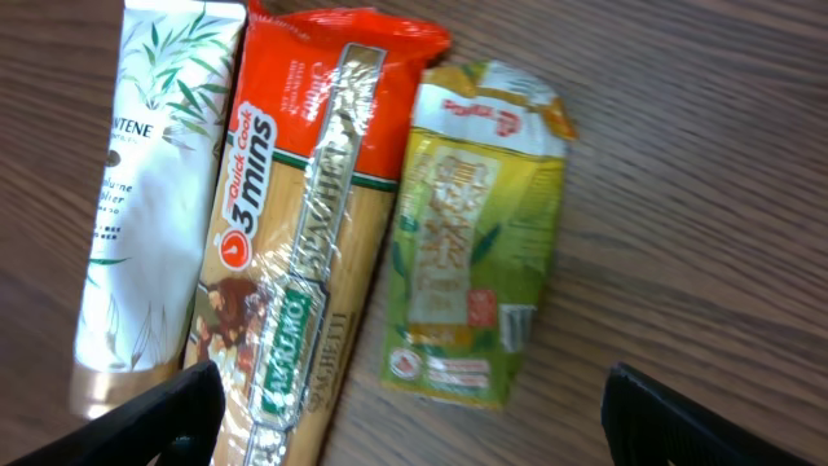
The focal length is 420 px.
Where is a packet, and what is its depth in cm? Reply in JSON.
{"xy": [479, 206], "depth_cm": 15.9}
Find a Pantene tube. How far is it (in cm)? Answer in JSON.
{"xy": [179, 34], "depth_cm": 18.8}
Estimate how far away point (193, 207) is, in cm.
20.4
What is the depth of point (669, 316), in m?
0.181
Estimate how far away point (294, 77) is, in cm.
16.9
